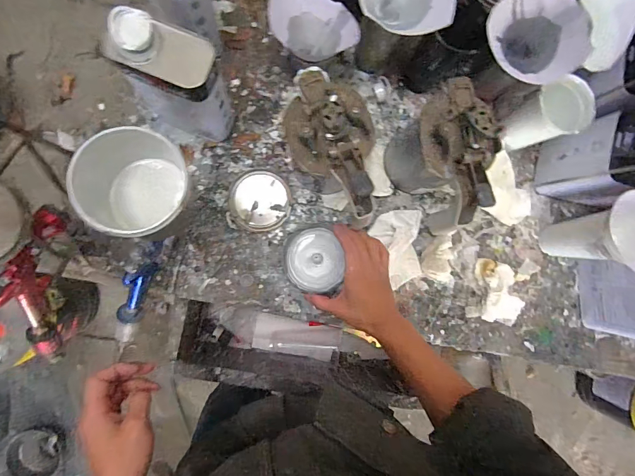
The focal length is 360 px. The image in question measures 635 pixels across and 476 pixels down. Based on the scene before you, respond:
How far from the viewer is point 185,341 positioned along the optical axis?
0.631m

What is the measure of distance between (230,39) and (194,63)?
20.8 cm

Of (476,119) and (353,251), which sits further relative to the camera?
(353,251)

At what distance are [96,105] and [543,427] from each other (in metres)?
1.939

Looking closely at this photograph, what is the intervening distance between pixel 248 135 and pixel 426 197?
309mm

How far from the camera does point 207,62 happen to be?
40.4 centimetres

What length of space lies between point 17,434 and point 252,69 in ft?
4.805

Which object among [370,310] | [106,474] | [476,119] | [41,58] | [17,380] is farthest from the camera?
[17,380]

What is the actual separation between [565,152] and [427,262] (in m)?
0.282

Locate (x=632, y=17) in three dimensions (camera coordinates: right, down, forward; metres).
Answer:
(0.433, -0.303, 0.491)

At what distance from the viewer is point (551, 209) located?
0.635 m

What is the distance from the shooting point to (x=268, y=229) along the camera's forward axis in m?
0.563

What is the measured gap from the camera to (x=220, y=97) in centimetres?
47.5

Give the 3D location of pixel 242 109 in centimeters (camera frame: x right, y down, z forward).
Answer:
(-12.0, -20.6, 57.4)

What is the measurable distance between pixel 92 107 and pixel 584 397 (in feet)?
6.098

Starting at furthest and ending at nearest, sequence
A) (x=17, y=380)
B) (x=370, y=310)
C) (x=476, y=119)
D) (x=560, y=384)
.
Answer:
(x=560, y=384)
(x=17, y=380)
(x=370, y=310)
(x=476, y=119)

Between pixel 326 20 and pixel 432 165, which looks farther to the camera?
pixel 326 20

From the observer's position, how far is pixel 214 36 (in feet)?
1.769

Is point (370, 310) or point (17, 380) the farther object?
point (17, 380)

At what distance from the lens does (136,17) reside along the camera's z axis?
368 mm

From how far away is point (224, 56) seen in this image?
56.6 cm

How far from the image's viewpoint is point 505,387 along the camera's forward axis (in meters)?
1.111

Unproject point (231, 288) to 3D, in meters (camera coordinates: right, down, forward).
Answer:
(-0.135, 0.080, 0.565)
